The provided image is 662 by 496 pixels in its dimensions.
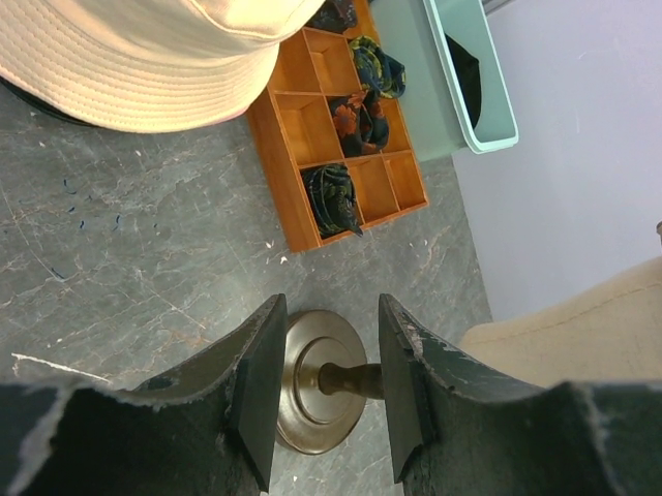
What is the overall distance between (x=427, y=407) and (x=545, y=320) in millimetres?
215

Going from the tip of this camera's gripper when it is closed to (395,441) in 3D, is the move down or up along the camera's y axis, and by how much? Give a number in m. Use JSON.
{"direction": "down", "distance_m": 0.030}

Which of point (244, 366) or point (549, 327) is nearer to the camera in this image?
point (244, 366)

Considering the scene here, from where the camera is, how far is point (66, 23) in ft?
0.72

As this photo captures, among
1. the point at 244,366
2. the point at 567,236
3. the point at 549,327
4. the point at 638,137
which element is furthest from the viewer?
the point at 567,236

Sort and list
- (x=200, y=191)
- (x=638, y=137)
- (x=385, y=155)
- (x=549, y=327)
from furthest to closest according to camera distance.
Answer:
(x=638, y=137) → (x=385, y=155) → (x=200, y=191) → (x=549, y=327)

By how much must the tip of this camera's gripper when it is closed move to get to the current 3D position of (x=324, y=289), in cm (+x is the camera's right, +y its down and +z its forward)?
(-1.4, 3.4, 35.1)

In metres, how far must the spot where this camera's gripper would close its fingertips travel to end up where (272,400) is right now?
0.05

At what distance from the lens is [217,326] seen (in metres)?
0.39

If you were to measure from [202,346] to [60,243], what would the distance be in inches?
5.74

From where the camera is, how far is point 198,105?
312 millimetres

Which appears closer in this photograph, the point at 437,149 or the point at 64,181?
the point at 64,181

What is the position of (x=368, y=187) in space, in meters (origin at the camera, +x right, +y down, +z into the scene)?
(0.045, -0.086, 0.582)

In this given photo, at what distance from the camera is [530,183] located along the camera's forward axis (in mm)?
783

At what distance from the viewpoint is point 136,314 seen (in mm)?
337

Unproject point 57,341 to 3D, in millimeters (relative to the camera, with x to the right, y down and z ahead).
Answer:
(-206, 70, 294)

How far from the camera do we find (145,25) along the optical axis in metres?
0.22

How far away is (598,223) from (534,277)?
154mm

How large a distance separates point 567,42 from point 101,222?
78.7cm

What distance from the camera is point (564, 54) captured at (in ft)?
2.33

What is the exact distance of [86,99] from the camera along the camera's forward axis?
0.854ft

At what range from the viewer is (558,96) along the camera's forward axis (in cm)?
73.1

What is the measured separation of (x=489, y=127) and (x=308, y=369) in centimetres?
54.5

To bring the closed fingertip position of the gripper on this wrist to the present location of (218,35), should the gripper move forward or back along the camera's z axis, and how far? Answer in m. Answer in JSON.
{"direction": "forward", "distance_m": 0.058}

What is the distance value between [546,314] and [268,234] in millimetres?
295

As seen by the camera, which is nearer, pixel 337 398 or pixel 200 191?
pixel 200 191

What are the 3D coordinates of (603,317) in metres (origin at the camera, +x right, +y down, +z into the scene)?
(0.141, 0.037, 0.212)
